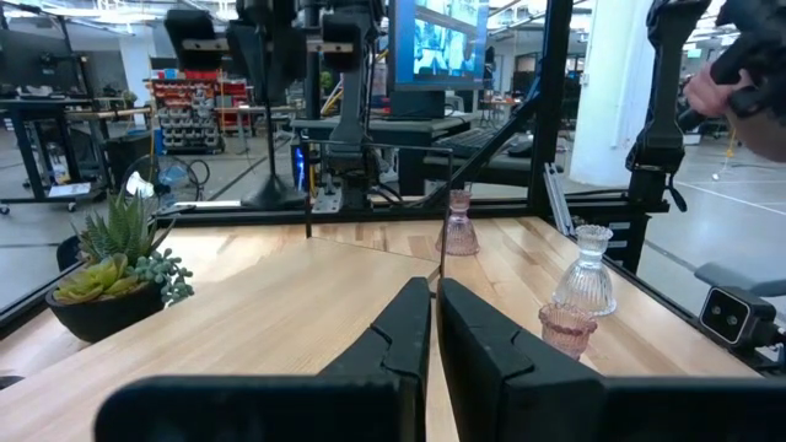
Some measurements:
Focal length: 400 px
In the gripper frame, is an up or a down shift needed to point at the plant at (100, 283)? down
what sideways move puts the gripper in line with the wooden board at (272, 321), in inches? left: 5
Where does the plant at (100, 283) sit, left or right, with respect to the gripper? left
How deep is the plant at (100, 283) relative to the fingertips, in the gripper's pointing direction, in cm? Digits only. 25
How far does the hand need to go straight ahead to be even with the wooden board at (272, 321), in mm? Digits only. 219
